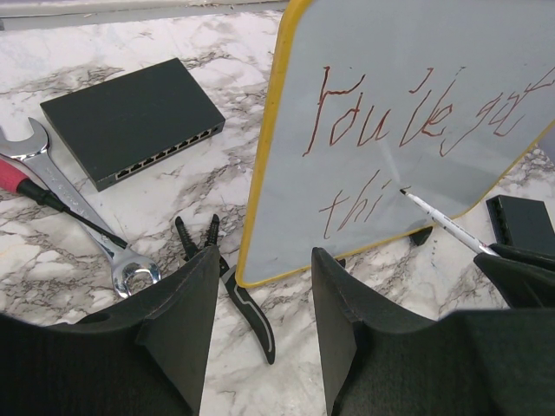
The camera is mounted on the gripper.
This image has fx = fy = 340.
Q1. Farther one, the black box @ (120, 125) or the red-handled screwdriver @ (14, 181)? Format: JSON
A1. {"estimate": "black box"}

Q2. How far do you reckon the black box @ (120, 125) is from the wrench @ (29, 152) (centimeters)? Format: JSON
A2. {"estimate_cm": 8.7}

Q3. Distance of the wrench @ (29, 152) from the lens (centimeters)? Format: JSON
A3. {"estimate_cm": 32.9}

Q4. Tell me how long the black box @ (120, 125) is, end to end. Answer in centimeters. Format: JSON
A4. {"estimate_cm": 15.7}

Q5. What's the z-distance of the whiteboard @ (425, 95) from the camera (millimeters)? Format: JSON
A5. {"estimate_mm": 212}

